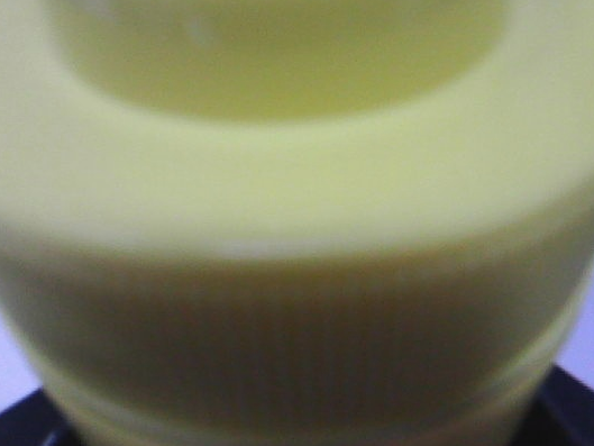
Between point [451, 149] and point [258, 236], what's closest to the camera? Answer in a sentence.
Checking point [451, 149] against point [258, 236], the one with less depth is point [258, 236].
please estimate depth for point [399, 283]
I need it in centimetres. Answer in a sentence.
Point [399, 283] sits 14.4 cm from the camera.
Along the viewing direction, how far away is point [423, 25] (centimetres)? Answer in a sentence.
The camera is separated from point [423, 25] by 19.2 cm.
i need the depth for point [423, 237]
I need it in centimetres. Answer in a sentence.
From the look of it, point [423, 237] is 15.1 cm from the camera.
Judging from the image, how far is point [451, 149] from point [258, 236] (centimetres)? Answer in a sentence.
The real-world distance between point [451, 149] and point [258, 236] is approximately 7.0 cm.
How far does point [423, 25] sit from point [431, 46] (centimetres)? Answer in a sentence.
The 3D distance between point [431, 46] and point [423, 25] comes to 0.9 cm.
